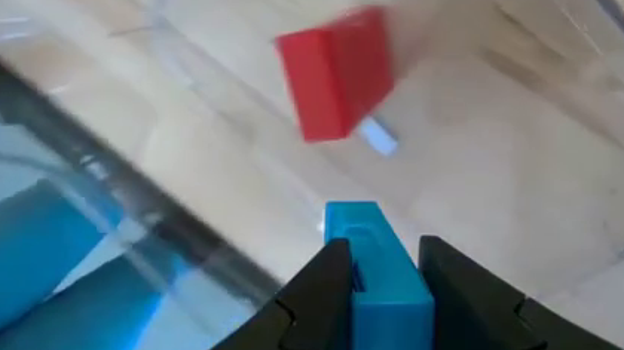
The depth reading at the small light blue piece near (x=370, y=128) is twenty-two centimetres.
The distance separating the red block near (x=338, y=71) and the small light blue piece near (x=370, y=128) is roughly seven centimetres.
